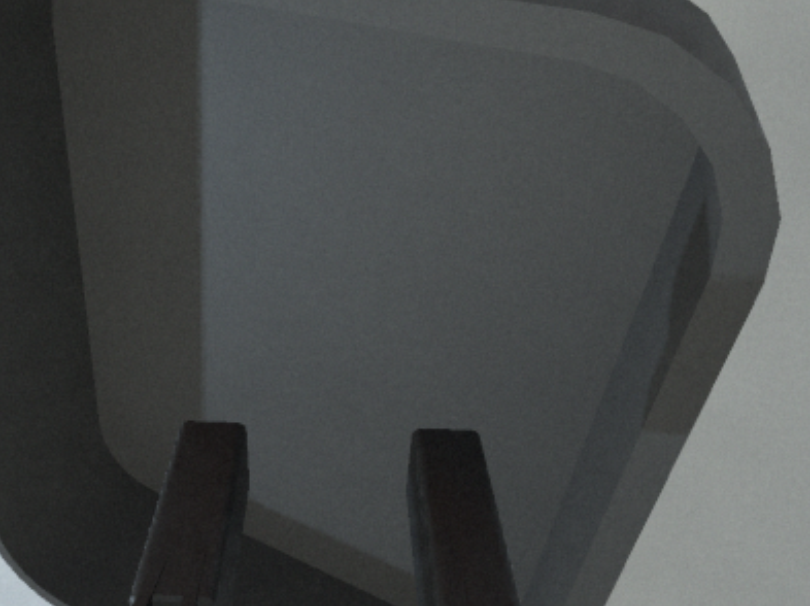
how far left-right is the spot at [141, 207] relative to the hand
Answer: left 6.7 cm
The bin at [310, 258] closer than 6.9 cm to the fingertips? (Y/N)
Answer: N
depth of the spot at [141, 207]
Answer: 23.2 cm
